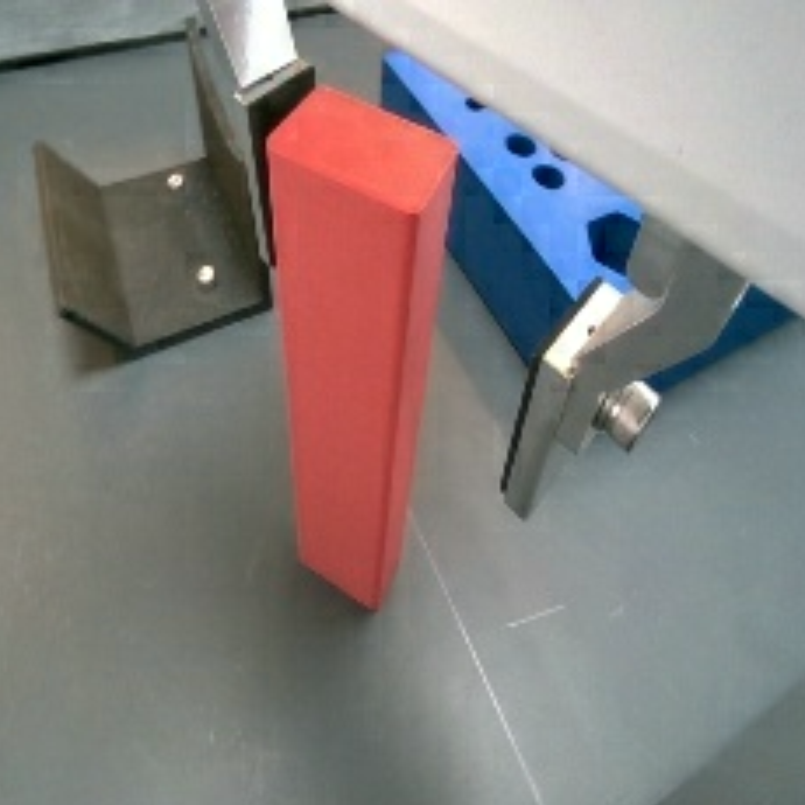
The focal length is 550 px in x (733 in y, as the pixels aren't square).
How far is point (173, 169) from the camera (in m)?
0.36
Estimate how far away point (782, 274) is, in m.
0.06
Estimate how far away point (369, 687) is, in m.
0.22
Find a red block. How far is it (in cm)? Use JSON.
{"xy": [362, 194], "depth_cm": 11.8}
